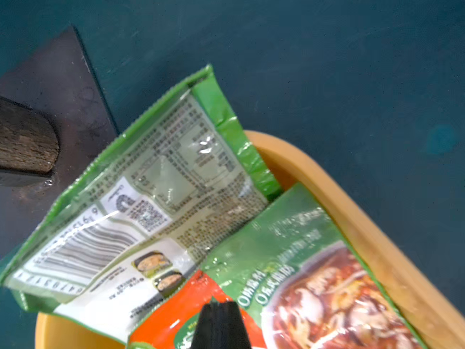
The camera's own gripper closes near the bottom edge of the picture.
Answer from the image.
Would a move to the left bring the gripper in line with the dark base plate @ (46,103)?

Yes.

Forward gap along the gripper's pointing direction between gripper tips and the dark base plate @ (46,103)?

Approx. 0.146 m.

